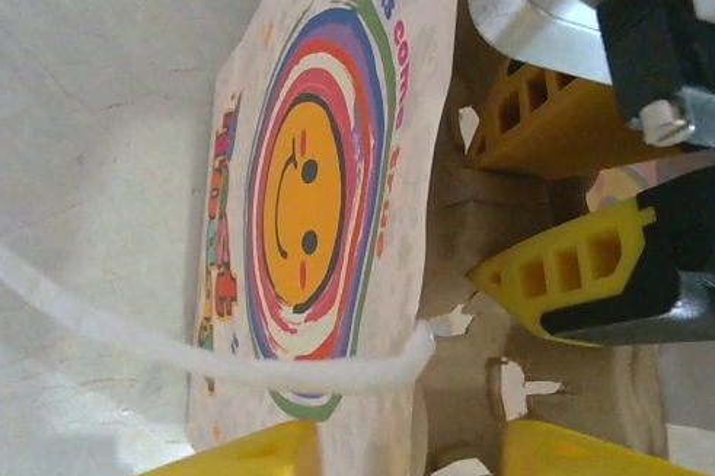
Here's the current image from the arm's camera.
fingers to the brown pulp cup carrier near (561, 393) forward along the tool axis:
7.1 cm.
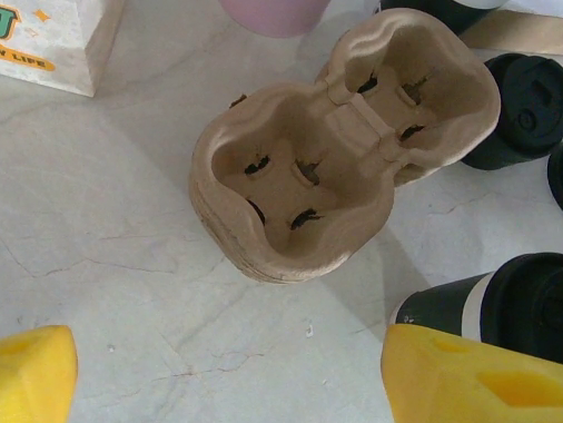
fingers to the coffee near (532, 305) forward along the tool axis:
8.8 cm.
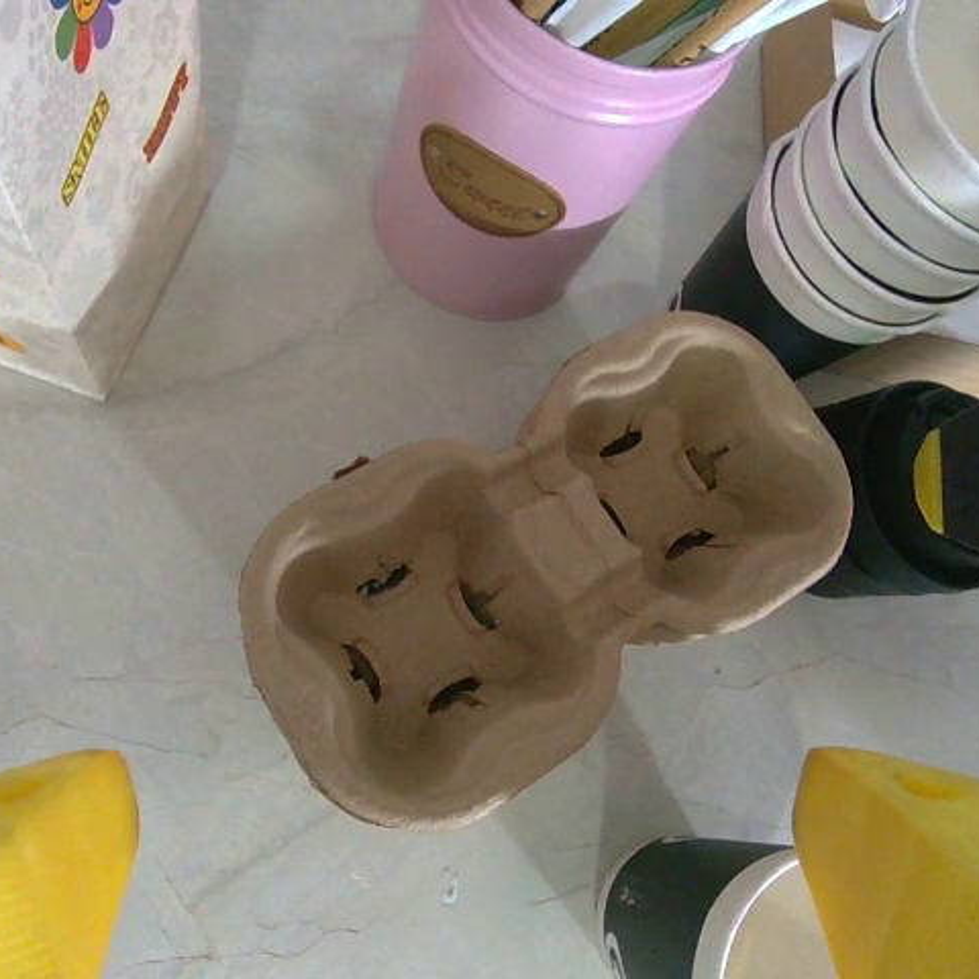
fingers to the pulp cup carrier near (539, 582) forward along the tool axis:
15.2 cm.
